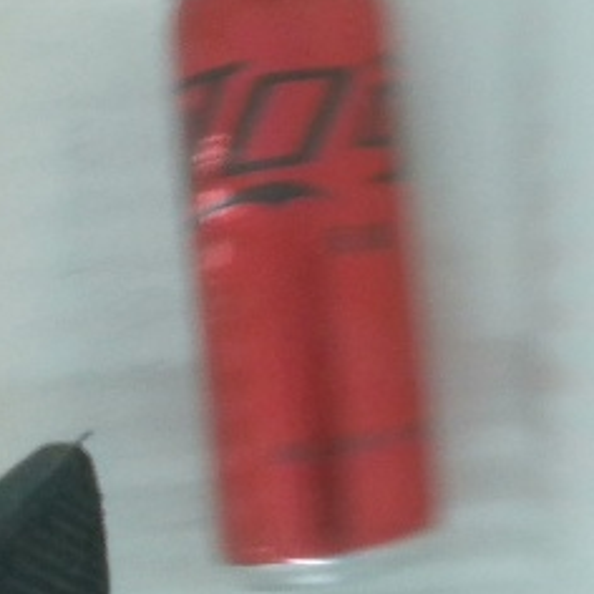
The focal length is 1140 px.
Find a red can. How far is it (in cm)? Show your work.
Position in the image: (315, 376)
Edge pixels: (200, 271), (406, 251)
Span in pixels = √((406 − 200)² + (271 − 251)²) = 207 px
Actual span ≈ 4.6 cm
Depth = focal length × actual span ÷ span in pixels = 1140 × 4.6 ÷ 207 = 25.3 cm
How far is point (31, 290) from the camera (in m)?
0.309
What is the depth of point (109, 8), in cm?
31.0
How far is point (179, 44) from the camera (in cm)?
25.9
